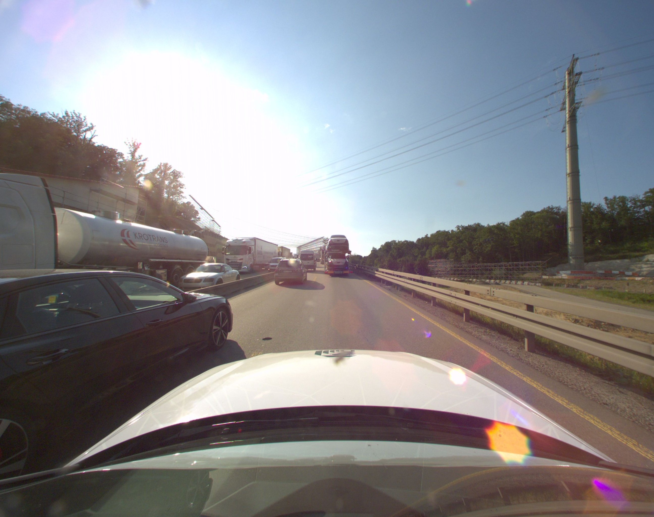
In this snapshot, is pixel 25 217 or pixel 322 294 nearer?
pixel 25 217

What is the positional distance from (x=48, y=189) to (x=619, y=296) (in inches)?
4257

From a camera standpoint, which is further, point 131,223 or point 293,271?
point 293,271

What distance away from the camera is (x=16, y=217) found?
21.6 ft

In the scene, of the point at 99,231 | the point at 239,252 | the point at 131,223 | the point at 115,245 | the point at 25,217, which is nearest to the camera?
the point at 25,217

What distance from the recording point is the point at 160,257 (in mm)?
12541

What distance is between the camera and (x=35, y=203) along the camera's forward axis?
7039 millimetres

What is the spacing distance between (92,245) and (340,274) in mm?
18240

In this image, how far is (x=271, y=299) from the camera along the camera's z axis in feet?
31.2

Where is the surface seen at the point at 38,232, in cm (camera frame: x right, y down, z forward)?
(-848, -71, 709)

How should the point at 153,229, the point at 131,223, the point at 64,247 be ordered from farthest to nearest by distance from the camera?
the point at 153,229 → the point at 131,223 → the point at 64,247

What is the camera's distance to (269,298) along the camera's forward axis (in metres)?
9.65

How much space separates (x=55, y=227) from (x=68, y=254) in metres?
1.45

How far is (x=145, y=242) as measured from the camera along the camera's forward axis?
1145 cm

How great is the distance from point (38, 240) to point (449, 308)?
12.4 meters

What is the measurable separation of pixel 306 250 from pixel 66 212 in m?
21.9

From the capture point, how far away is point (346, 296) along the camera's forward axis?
10007mm

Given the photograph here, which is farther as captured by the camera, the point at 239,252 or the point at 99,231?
the point at 239,252

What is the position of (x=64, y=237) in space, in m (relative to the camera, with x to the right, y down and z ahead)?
(-9.09, -0.64, 8.32)

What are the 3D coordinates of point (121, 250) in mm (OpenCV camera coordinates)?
(-8704, -286, 10156)

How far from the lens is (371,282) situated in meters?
15.8

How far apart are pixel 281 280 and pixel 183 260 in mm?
6126

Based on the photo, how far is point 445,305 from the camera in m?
8.54
